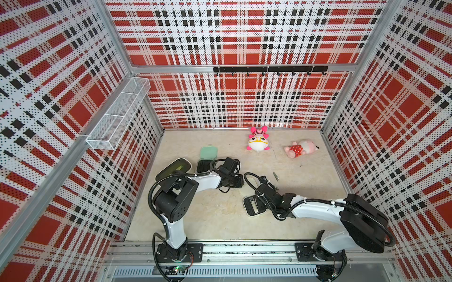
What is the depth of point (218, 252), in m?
0.76
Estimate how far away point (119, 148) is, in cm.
84.4
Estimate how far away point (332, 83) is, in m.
1.01
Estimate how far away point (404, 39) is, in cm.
68.1
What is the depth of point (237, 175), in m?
0.87
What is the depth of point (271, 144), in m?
1.15
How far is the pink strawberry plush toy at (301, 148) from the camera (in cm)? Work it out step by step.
Actual size ≈ 20.3 cm
Opposite edges: (285, 152), (317, 145)
Apparent size = √((317 - 285)² + (152 - 145)²) = 33 px
Focal length ≈ 170 px
Distance from the camera = focal length · actual size / apparent size = 170 · 20.3 / 33 = 104.6 cm
